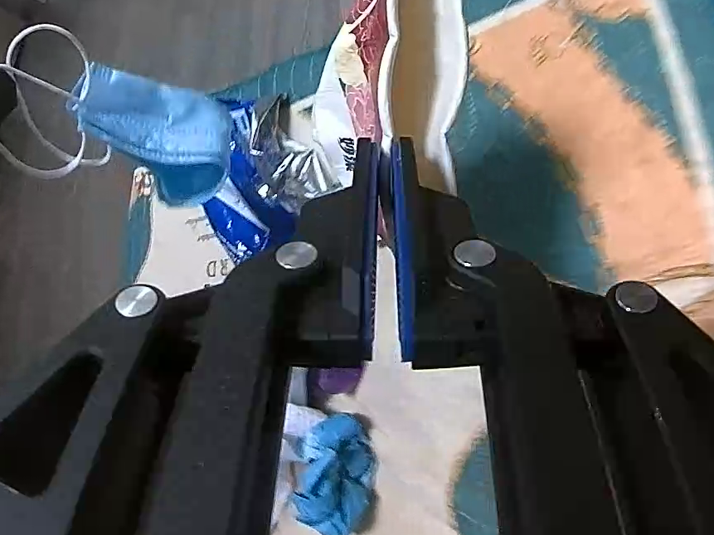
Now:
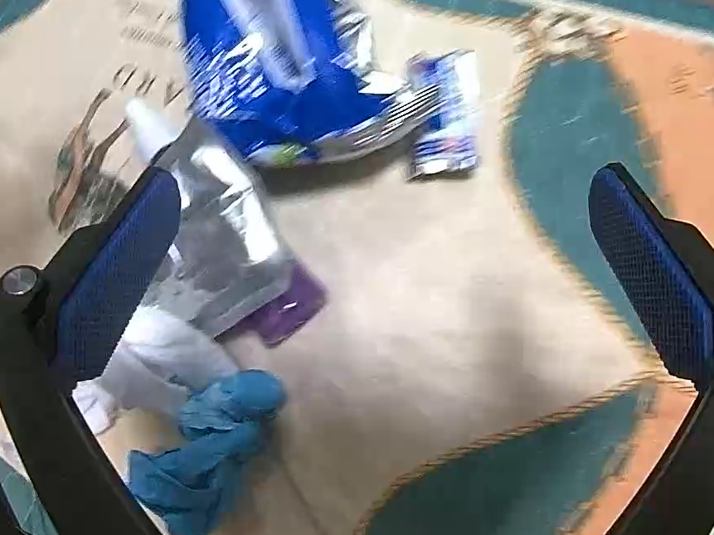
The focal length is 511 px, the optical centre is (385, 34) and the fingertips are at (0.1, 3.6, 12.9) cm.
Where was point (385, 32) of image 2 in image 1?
[335, 146]
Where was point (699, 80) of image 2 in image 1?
[557, 38]
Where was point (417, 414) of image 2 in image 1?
[452, 406]
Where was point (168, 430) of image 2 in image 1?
[293, 470]
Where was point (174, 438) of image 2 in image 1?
[296, 472]
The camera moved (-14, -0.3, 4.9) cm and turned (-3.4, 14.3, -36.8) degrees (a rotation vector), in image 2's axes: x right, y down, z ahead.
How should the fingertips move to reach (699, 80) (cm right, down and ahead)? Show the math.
Match in image 1: (557, 38)
Lens distortion: too large to triangulate
Depth by eye ≈ 21.6 cm
Right of the camera ≈ 15.4 cm
Down from the camera ≈ 2.3 cm
Offset = (right, down, depth) - fingertips = (15.4, 2.3, 21.6) - (0.1, 3.6, 12.9) = (15.3, -1.3, 8.7) cm
Between the fingers? no
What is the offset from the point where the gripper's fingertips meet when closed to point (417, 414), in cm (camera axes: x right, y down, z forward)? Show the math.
Match in image 1: (452, 406)
Lens distortion: too large to triangulate
Depth by eye ≈ 15.1 cm
Right of the camera ≈ 1.2 cm
Down from the camera ≈ 14.2 cm
Offset = (right, down, depth) - fingertips = (1.2, 14.2, 15.1) - (0.1, 3.6, 12.9) = (1.1, 10.6, 2.2) cm
Between the fingers? no
